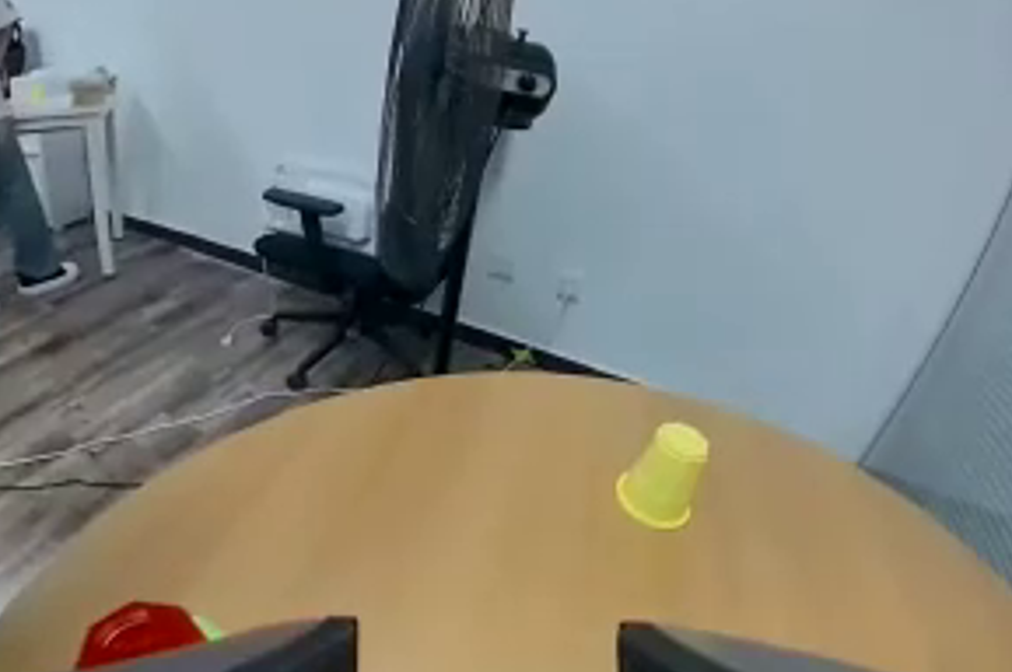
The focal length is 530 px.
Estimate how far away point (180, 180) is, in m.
2.32
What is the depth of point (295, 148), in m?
2.02
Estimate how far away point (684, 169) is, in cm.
155.2
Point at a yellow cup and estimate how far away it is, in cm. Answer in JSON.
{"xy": [663, 477], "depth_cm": 43.7}
